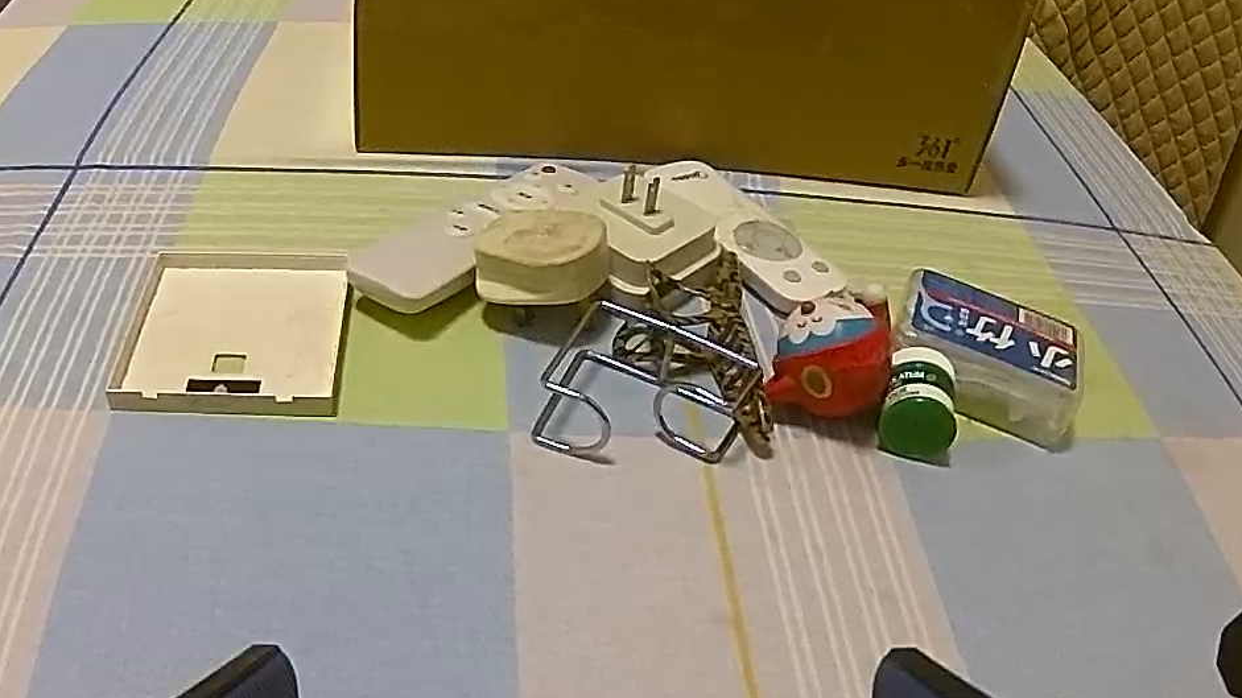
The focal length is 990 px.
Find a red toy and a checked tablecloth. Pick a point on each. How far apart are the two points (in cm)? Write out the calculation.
Red toy: pixel (829, 362), depth ≈ 35.2 cm
Checked tablecloth: pixel (296, 583), depth ≈ 29.9 cm
Offset across the image ≈ 19.4 cm
Depth offset = 35.2 - 29.9 = 5.3 cm
Straight-line distance = √(offset across the image² + depth offset²) = √(19.4² + 5.3²) = 20.1 cm
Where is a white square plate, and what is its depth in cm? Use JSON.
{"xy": [235, 347], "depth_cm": 36.8}
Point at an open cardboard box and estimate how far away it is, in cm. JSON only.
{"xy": [679, 44], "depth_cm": 44.4}
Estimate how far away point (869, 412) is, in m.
0.39
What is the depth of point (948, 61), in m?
0.46
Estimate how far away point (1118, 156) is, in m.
0.61
